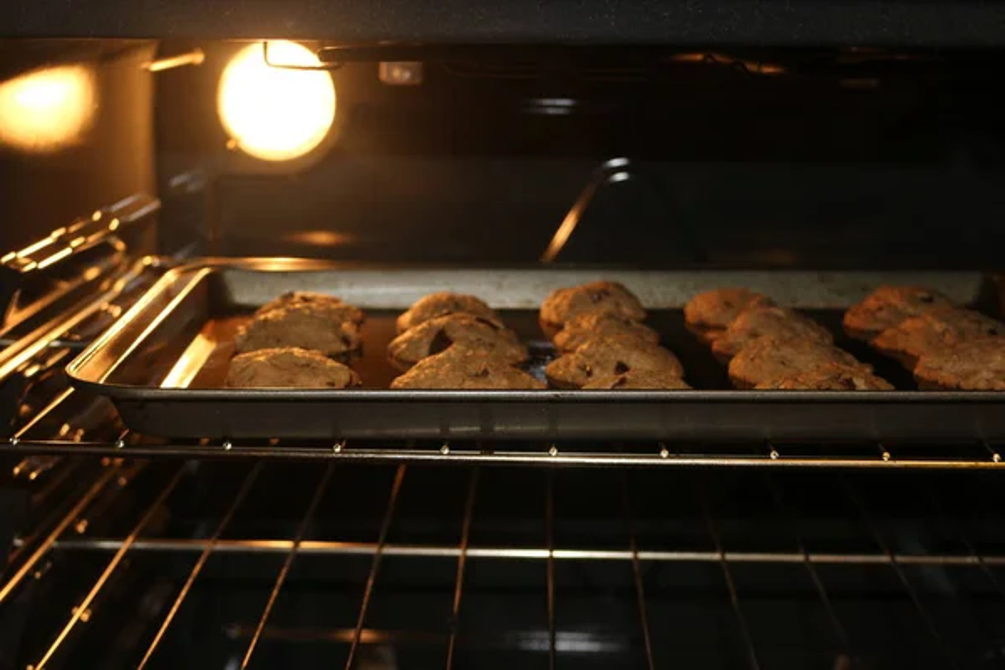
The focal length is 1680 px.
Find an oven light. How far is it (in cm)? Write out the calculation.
Location: (275, 101)
Edges: (233, 57), (317, 144)
Size in pixels = √((317 - 233)² + (144 - 57)²) = 121 px
Physical size ≈ 6.1 cm
Depth = focal length · physical size / size in pixels = 1680 · 6.1 / 121 = 84.7 cm
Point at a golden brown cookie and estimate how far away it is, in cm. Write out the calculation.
Location: (466, 372)
Edges: (391, 382), (543, 384)
Size in pixels = √((543 - 391)² + (384 - 382)²) = 152 px
Physical size ≈ 7.0 cm
Depth = focal length · physical size / size in pixels = 1680 · 7.0 / 152 = 77.4 cm
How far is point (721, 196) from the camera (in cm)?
87.9
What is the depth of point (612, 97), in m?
0.864
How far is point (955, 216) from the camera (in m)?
0.870
